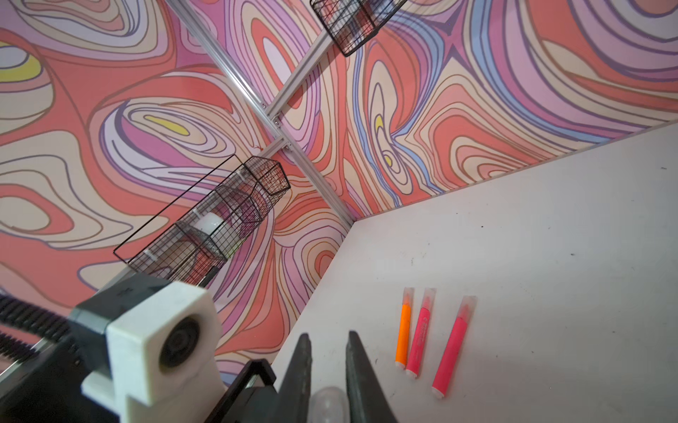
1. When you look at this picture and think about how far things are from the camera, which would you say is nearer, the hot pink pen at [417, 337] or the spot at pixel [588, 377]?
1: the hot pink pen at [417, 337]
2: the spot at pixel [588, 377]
2
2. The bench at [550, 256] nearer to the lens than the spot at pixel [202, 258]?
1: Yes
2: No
1
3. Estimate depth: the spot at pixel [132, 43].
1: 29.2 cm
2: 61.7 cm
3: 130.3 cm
2
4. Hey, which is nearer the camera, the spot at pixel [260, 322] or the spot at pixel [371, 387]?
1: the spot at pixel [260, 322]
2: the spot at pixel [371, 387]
2
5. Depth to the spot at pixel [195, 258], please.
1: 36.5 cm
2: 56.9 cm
2
